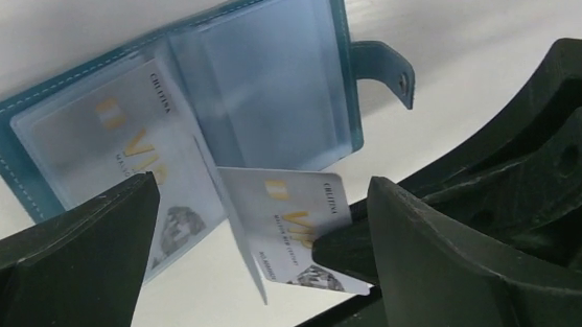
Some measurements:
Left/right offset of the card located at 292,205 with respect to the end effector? right 10 millimeters
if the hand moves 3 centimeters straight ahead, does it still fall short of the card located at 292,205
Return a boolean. false
